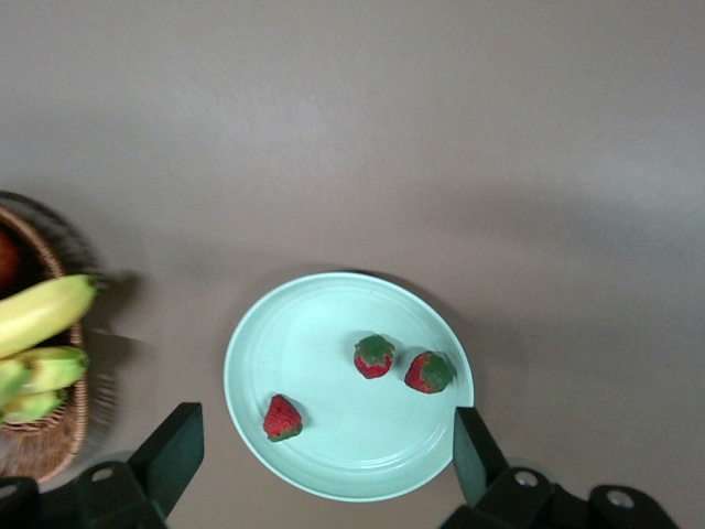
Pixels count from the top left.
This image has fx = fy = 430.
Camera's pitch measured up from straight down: 15 degrees
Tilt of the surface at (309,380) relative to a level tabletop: 1 degree
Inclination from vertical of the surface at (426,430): 68 degrees
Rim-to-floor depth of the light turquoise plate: 2 cm
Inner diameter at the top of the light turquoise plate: 19 cm
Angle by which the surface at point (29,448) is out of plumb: 59 degrees
